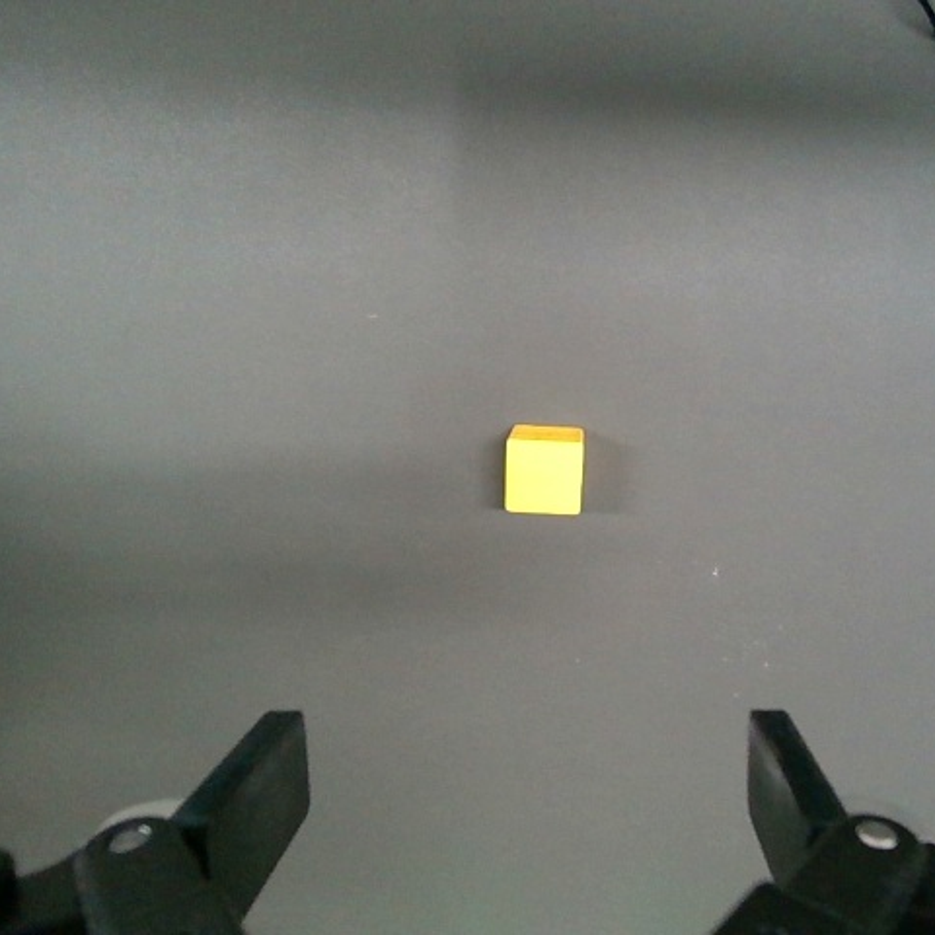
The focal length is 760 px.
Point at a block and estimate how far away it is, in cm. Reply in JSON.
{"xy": [544, 470], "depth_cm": 49.7}
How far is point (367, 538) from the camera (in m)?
0.57
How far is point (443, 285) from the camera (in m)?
0.52
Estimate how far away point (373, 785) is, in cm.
62.0
